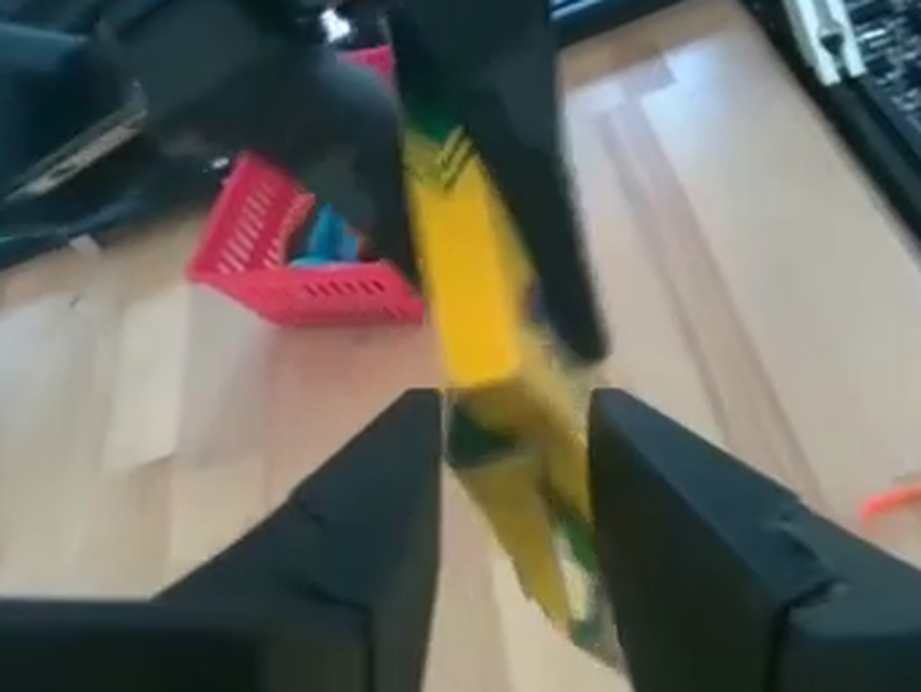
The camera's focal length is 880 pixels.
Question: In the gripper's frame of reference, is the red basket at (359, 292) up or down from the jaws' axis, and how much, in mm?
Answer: Down: 82mm.

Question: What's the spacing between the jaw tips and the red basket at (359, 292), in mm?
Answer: 278mm.

